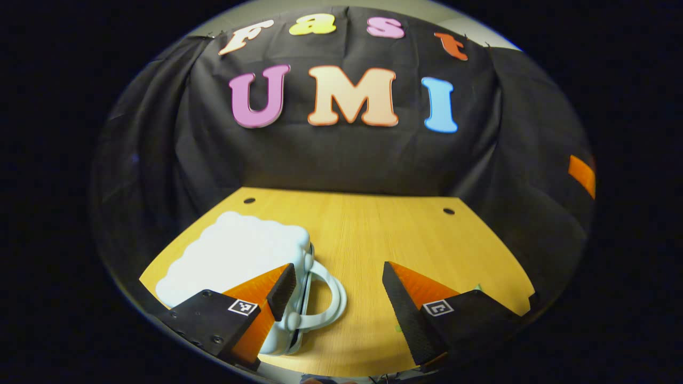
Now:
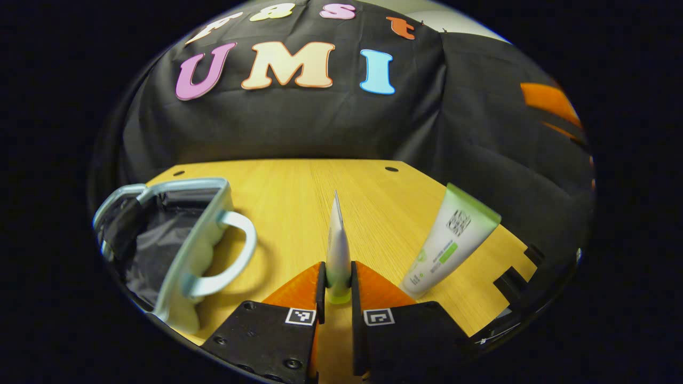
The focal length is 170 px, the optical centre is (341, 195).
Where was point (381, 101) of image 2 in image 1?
[444, 140]
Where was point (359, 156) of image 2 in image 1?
[420, 192]
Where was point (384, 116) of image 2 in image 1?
[447, 154]
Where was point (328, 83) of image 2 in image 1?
[395, 121]
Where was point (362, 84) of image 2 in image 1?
[426, 122]
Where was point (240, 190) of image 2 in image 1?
[319, 233]
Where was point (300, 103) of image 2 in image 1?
[368, 142]
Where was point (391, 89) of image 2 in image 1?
[454, 127]
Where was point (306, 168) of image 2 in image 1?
[374, 209]
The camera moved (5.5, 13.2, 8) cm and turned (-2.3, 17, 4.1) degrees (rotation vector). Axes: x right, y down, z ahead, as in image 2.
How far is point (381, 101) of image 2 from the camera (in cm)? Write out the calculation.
Match in image 1: (444, 140)
Lens distortion: too large to triangulate
Depth ≈ 60.2 cm
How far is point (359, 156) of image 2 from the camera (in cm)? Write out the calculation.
Match in image 1: (420, 192)
Lens distortion: too large to triangulate
Depth ≈ 73.5 cm
